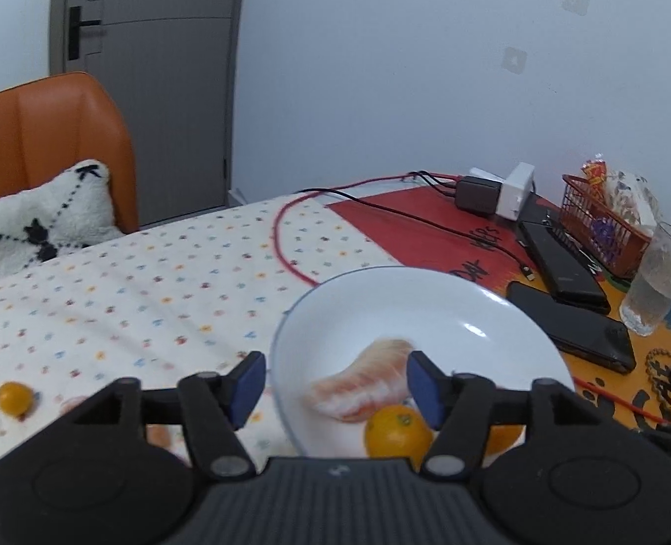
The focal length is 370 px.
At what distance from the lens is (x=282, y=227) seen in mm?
403

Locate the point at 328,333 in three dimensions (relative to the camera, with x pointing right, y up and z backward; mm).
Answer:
(-5, -42, -253)

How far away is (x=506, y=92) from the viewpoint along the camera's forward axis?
0.660 metres

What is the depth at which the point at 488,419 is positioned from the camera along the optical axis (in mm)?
76

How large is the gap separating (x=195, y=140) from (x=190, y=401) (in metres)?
1.817

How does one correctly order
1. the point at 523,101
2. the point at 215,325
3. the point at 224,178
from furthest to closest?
the point at 224,178, the point at 523,101, the point at 215,325

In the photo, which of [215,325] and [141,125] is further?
[141,125]

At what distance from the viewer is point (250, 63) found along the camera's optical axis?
1.418 m

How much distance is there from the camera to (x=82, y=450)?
2.13 inches

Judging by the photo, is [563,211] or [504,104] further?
[504,104]

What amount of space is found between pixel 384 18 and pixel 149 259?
0.909 metres

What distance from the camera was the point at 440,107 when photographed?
80.7 centimetres

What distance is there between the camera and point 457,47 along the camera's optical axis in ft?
2.327

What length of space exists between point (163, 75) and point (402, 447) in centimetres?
172.2

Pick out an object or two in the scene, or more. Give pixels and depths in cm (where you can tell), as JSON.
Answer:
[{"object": "white plate", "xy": [441, 297], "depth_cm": 28.9}, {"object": "pillow", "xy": [31, 223], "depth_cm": 48.2}, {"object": "glass", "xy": [664, 278]}, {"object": "kumquat", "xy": [15, 397]}, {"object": "red basket", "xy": [600, 233], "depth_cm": 46.1}, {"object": "peeled pink citrus segment", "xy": [367, 384], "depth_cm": 21.5}]

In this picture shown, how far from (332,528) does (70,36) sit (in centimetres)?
172.4

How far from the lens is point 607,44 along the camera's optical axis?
0.442m

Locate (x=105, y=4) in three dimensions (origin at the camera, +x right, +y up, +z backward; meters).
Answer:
(-0.945, 1.097, -0.970)
